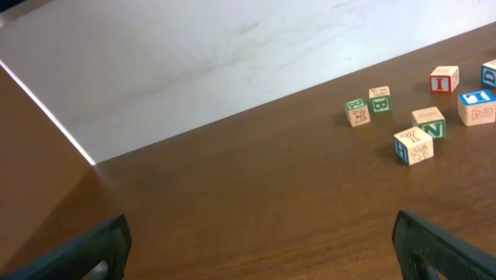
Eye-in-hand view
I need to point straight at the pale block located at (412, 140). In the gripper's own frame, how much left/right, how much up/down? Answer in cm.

Move the gripper 17.4 cm right and 7.3 cm down.

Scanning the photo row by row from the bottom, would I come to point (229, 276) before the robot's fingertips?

Yes.

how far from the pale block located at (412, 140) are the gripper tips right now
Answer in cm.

Something like 27.8 cm.

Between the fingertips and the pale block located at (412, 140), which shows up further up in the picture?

In the picture, the pale block located at (412, 140) appears further up.

